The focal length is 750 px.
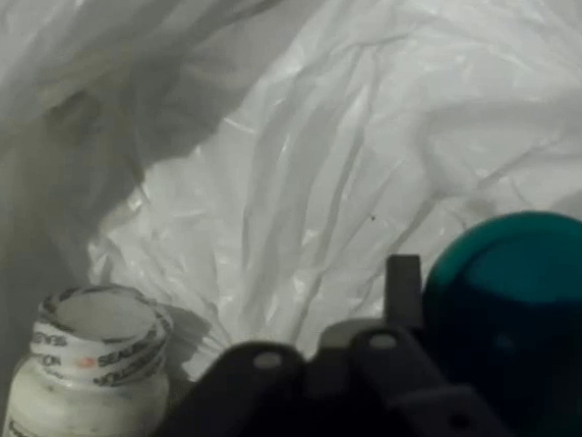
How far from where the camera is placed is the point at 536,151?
0.21m

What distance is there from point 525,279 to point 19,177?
0.543 ft

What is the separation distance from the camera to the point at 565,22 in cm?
20.2

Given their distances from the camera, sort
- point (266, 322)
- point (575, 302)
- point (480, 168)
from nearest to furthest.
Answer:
point (575, 302) < point (480, 168) < point (266, 322)

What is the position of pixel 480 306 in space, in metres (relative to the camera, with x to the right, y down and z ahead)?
(0.041, 0.019, 0.157)

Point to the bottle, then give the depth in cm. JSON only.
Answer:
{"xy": [78, 397], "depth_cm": 22.4}

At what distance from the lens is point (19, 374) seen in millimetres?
232

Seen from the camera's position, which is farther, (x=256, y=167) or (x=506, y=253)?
(x=256, y=167)

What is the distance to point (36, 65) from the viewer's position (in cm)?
16.3

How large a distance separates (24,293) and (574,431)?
7.08 inches

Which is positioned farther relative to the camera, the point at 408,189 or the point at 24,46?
the point at 408,189

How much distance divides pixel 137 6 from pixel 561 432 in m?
0.13

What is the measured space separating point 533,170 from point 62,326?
5.70 inches

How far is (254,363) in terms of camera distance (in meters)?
0.12

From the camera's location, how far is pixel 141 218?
25.2 cm

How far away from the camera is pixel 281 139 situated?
228mm

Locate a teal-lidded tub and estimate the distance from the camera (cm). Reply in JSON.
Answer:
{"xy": [538, 368], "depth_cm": 15.5}

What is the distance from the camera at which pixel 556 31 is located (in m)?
0.20

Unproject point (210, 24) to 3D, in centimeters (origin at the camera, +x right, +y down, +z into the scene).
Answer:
(-2.3, -5.6, 22.0)
